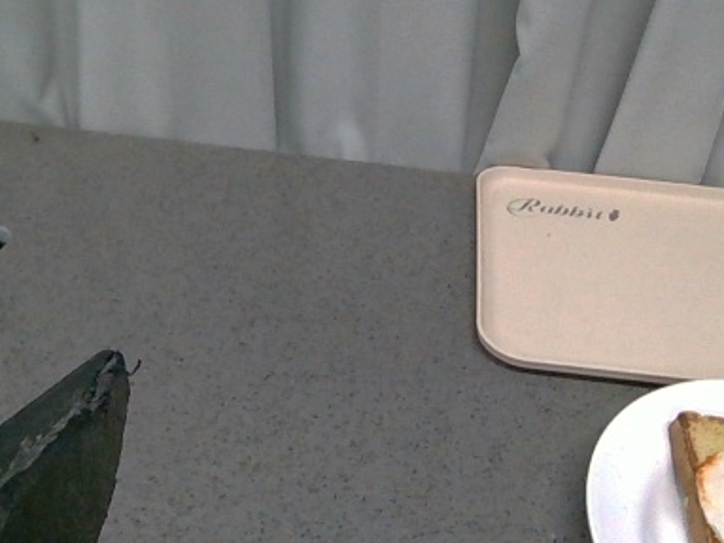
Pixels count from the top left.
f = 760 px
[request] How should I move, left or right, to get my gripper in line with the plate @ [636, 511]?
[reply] Easy: right.
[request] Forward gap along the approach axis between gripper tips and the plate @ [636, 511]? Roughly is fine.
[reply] It's 18 cm.
